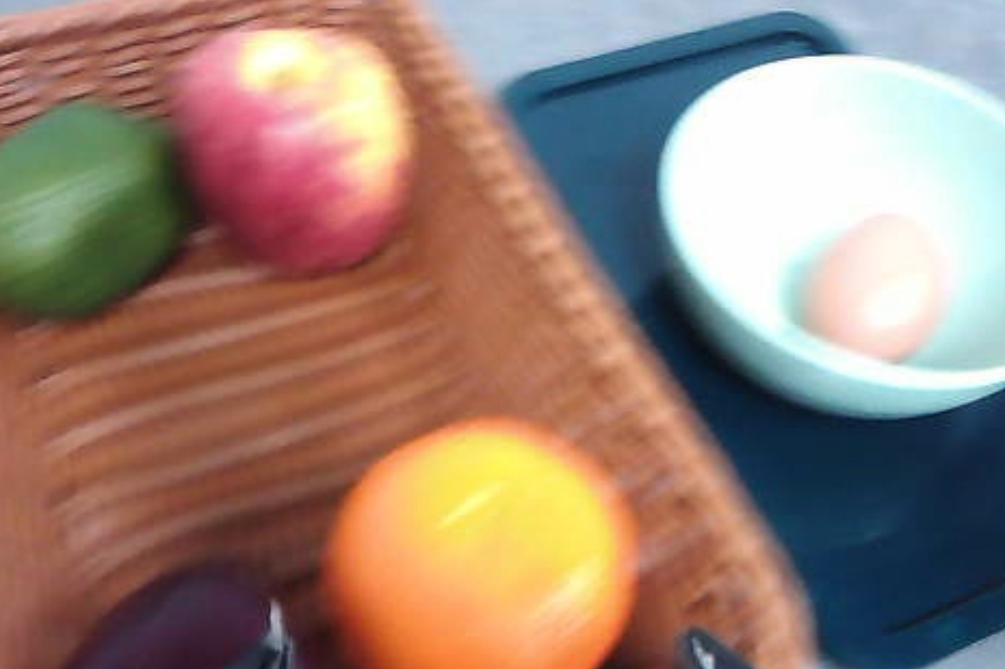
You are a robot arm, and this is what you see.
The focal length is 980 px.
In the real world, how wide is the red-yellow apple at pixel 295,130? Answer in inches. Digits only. 2.8
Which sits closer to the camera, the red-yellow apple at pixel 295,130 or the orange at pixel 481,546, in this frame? orange
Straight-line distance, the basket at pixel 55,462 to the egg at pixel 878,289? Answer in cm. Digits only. 26.9
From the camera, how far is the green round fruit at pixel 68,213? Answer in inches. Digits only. 11.5
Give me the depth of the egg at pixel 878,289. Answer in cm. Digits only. 32.9
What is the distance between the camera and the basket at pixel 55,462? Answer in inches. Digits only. 11.8
